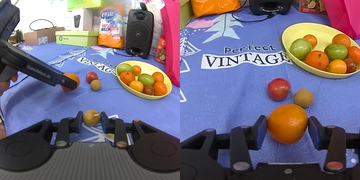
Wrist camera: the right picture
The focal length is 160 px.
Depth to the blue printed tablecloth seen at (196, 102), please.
Roughly 21.2 cm.

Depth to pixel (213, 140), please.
Roughly 8.9 cm.

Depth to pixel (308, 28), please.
Roughly 36.3 cm.

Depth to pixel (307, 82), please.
Roughly 25.3 cm.

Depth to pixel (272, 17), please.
Roughly 40.4 cm.

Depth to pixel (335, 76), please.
Roughly 25.2 cm.

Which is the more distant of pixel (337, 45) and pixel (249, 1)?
Pixel (249, 1), by depth.

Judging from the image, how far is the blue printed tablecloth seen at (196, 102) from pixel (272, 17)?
It's about 30.8 cm.

